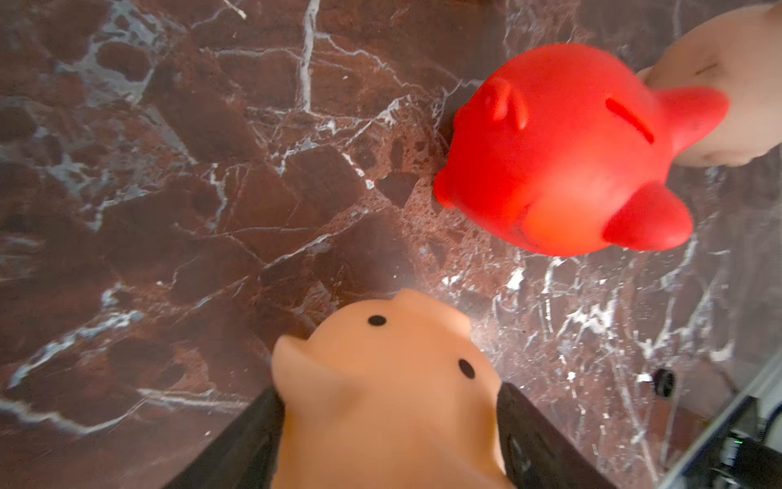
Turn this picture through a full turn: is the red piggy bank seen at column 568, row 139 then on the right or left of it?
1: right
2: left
1
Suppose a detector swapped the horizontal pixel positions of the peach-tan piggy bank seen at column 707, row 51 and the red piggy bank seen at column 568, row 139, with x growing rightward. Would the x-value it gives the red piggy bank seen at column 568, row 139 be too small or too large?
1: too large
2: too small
1
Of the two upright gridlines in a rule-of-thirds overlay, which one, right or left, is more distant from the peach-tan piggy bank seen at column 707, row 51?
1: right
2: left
2
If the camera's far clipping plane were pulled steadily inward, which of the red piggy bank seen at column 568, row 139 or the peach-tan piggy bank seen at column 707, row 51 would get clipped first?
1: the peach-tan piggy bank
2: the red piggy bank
1
